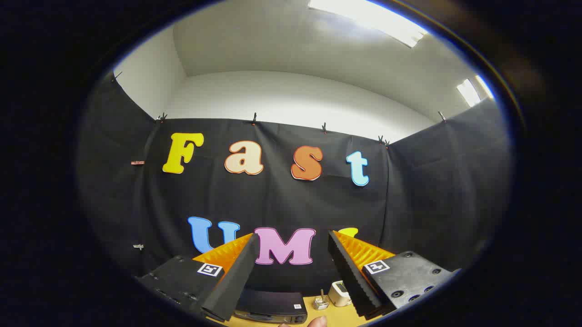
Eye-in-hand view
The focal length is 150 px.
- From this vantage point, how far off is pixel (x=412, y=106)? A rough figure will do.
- About 172 cm
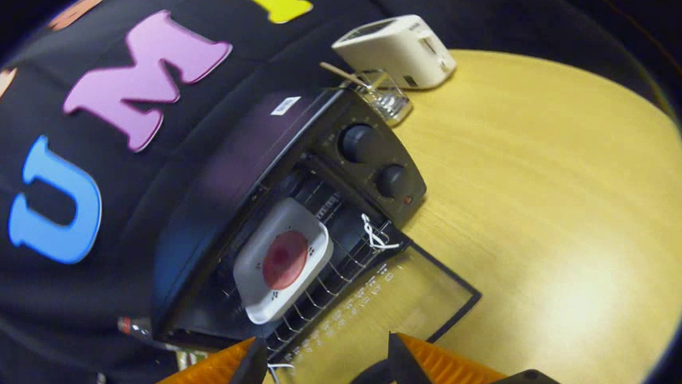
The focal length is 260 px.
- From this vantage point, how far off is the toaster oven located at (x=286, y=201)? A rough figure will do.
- About 36 cm
